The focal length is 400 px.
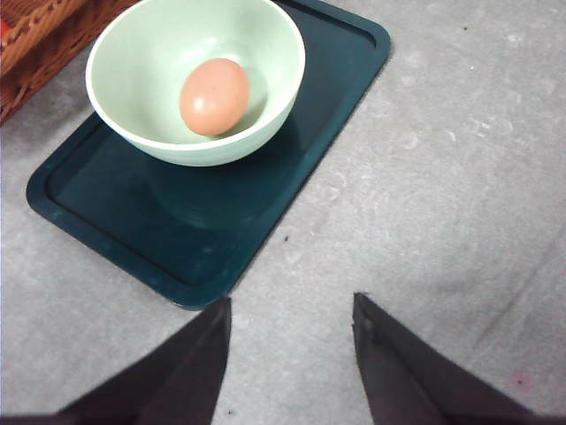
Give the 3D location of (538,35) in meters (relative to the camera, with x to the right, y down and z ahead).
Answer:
(0.207, -0.147, 0.335)

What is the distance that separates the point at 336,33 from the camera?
1.098ft

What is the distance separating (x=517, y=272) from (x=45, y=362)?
0.291 m

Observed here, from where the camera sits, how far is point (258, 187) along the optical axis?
276 mm

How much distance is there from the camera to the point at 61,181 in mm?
280

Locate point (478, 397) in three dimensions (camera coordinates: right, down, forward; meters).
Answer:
(0.033, 0.033, 0.071)

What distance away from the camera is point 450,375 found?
0.078 m

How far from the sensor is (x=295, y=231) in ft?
0.875

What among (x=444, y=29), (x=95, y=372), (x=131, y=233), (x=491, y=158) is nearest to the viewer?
(x=95, y=372)

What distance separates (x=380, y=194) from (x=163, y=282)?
0.154 m

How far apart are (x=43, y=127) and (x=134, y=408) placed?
11.79 inches

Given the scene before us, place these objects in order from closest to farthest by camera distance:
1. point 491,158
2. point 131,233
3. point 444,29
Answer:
point 131,233 → point 491,158 → point 444,29

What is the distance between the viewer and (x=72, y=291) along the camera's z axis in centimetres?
25.1

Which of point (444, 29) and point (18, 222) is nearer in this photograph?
point (18, 222)

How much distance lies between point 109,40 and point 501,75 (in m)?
0.290

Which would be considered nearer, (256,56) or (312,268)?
(312,268)

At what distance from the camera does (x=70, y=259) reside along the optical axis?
10.23 inches

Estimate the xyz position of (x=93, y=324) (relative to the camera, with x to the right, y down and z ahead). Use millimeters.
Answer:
(-119, 68, 243)

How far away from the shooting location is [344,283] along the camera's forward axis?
252 millimetres

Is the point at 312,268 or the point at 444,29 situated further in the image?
the point at 444,29

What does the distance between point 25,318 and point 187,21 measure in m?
0.224

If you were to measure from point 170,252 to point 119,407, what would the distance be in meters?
0.195

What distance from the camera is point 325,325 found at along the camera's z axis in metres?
0.242
